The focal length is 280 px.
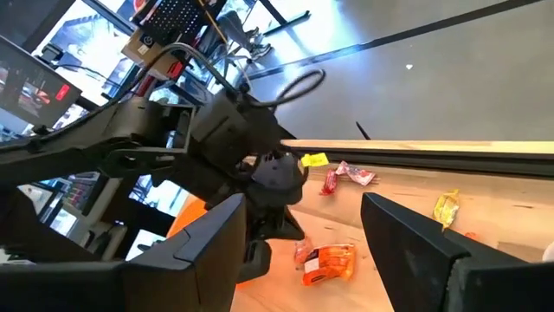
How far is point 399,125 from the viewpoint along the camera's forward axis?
4.938 feet

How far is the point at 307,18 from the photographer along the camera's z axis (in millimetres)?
2939

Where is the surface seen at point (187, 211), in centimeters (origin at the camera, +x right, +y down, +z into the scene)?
(-17.3, 9.6, 50.5)

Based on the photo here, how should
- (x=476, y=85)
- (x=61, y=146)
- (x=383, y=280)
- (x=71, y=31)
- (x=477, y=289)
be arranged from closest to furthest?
1. (x=477, y=289)
2. (x=383, y=280)
3. (x=61, y=146)
4. (x=476, y=85)
5. (x=71, y=31)

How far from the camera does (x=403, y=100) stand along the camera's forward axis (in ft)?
5.16

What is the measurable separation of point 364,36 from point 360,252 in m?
2.09

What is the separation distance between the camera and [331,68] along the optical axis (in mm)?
2201

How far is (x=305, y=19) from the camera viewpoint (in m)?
2.98

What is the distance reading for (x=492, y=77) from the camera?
1282 millimetres

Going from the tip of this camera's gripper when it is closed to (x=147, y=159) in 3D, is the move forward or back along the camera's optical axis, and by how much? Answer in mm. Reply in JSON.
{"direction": "forward", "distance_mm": 157}

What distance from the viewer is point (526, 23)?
129.9 cm

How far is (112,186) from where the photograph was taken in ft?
2.79

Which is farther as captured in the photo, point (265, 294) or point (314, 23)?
point (314, 23)

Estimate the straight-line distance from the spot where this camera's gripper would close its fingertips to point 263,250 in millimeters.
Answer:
210

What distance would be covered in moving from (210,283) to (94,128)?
276mm

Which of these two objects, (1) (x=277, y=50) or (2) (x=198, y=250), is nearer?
(2) (x=198, y=250)

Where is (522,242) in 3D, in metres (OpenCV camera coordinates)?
(0.226, 0.080, 0.265)

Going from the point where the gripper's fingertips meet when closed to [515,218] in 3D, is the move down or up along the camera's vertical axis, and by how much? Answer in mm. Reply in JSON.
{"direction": "down", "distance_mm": 42}

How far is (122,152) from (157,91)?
2.49 metres

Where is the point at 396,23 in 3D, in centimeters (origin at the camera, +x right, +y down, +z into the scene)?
(77.8, -92.5, 194.3)

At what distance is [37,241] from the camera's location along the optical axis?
0.39 m

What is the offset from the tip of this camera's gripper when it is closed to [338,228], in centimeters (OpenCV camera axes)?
(7.0, 8.4, 30.1)

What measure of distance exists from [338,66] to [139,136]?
2078mm

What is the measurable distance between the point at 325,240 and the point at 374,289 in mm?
99

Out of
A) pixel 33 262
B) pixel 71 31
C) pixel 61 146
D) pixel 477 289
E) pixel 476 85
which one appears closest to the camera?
pixel 477 289

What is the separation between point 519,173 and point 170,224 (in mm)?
927

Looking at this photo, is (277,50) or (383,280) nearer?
(383,280)
